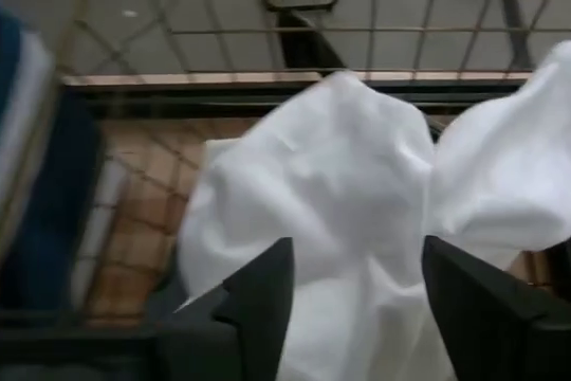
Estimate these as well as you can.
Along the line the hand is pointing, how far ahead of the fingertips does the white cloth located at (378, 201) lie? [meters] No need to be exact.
around 0.04 m
